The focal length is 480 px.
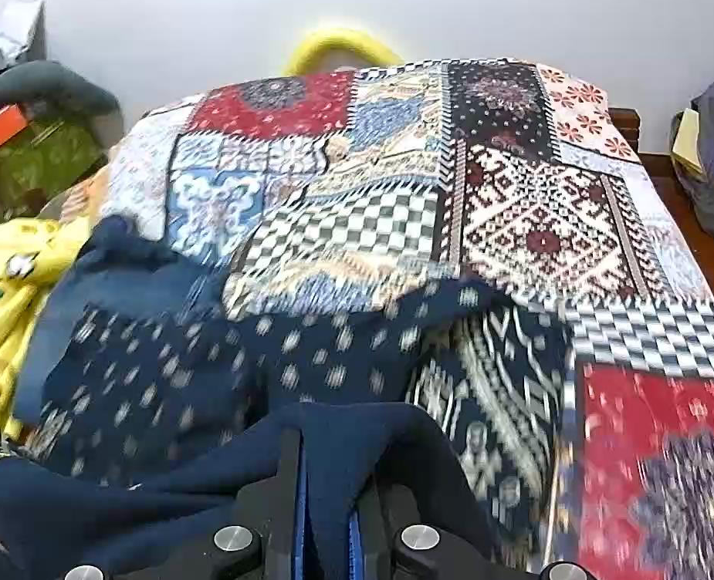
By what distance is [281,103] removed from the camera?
0.674 metres

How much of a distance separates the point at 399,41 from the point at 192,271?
1031 mm

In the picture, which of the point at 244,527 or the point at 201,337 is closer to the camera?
the point at 244,527

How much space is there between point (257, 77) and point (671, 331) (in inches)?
55.06

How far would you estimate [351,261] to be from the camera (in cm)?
40.5

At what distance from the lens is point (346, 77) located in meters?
0.711

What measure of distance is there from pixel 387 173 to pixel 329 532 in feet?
1.501

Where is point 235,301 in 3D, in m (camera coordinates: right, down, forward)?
(-0.111, 0.010, 0.428)

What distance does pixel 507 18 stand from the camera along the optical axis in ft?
3.673

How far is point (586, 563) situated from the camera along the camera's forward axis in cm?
20.7

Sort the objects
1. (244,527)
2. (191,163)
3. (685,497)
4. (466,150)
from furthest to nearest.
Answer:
(191,163) > (466,150) > (685,497) > (244,527)

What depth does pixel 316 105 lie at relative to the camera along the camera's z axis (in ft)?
2.185

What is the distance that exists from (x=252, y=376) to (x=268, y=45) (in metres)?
1.313

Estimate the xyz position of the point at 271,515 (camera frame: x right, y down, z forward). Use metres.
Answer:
(-0.015, 0.041, 0.078)

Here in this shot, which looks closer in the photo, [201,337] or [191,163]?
[201,337]

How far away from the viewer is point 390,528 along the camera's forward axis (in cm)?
8.0

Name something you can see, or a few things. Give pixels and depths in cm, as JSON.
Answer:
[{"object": "navy garment", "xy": [177, 373], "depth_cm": 29.7}]

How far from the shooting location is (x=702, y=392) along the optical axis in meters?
0.264
